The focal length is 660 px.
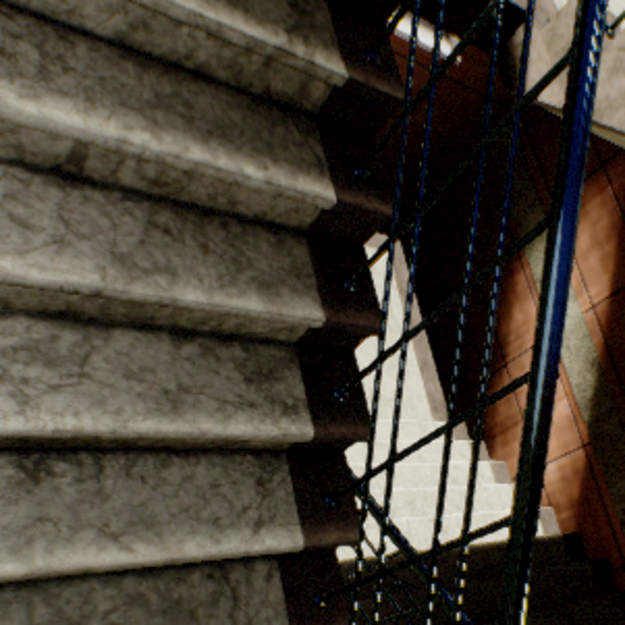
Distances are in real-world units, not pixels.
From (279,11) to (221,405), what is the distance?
3.53 feet

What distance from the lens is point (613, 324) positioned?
16.5ft

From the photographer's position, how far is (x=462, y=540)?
1.54 m

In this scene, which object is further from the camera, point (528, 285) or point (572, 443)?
point (528, 285)

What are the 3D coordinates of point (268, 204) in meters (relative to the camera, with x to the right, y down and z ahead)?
(-0.11, -0.28, 2.01)

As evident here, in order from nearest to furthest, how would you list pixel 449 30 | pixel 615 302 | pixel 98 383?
pixel 98 383 → pixel 449 30 → pixel 615 302

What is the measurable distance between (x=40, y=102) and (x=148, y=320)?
1.77 feet

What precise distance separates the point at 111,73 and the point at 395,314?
5.23 metres

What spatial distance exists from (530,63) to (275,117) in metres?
1.08

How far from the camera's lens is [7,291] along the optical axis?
5.45ft

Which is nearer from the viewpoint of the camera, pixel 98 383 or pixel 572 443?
pixel 98 383

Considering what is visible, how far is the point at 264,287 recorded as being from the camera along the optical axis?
1.93 m

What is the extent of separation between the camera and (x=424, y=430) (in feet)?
19.4

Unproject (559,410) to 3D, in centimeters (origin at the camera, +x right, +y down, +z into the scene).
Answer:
(208, 83, 531)

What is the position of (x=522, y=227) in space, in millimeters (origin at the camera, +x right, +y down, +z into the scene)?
(1882, -713, 5959)

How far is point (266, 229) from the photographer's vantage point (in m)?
2.06

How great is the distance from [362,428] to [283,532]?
1.33 ft

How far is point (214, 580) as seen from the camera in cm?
192

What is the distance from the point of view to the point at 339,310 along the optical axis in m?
2.04

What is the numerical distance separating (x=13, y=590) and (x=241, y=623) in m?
0.62

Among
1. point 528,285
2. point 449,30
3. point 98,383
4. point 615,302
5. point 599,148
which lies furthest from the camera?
point 528,285

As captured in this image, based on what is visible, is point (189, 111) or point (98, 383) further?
point (189, 111)

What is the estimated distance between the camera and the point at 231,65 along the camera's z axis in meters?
1.98
